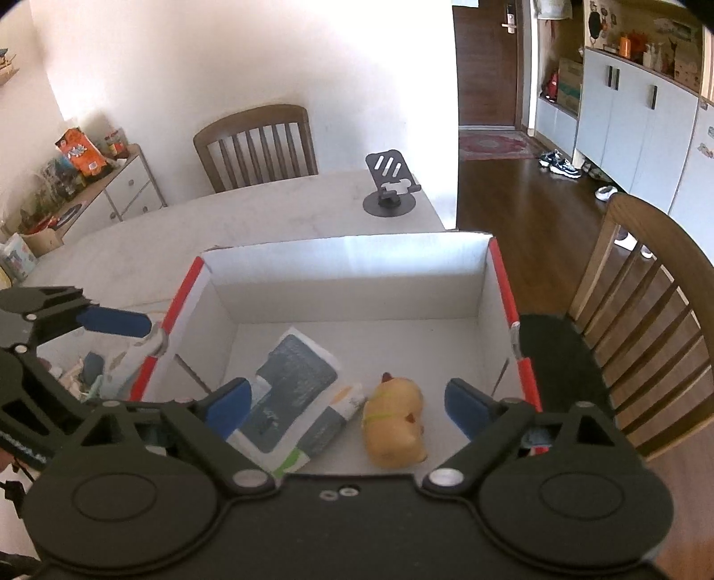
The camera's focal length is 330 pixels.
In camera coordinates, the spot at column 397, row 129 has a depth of 114.9 cm.
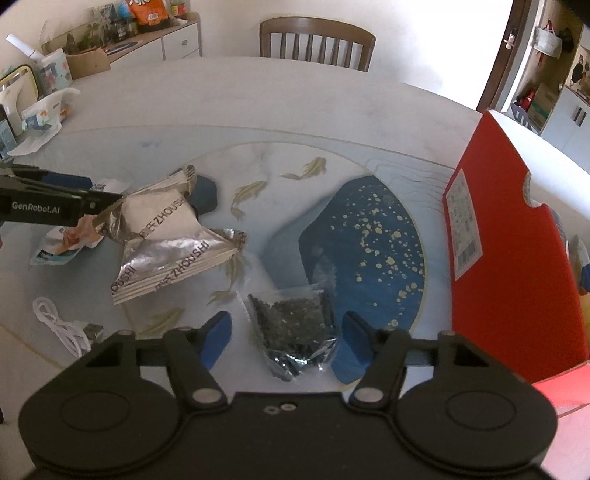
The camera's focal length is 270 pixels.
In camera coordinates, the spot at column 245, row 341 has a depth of 16.4 cm.
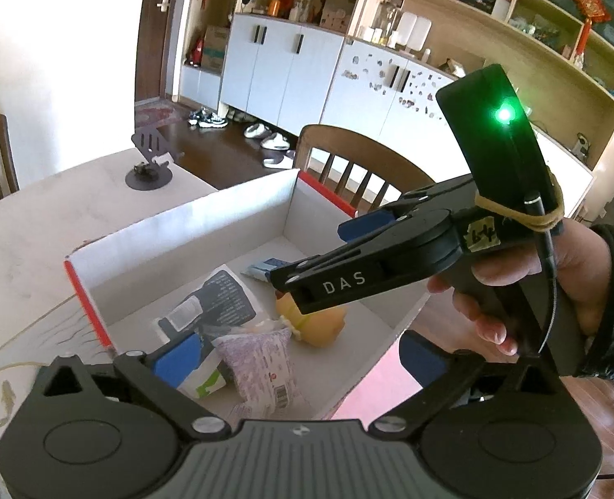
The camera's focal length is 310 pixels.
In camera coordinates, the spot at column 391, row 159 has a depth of 72.8 cm.
